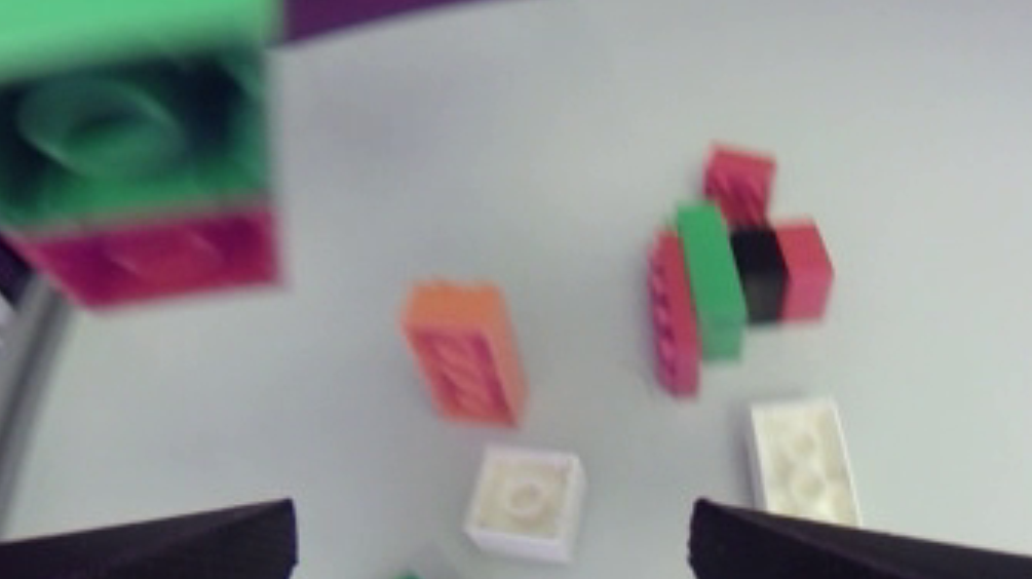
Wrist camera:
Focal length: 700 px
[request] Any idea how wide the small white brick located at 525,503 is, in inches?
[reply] 1.5in
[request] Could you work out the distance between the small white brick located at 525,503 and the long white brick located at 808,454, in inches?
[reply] 3.8in
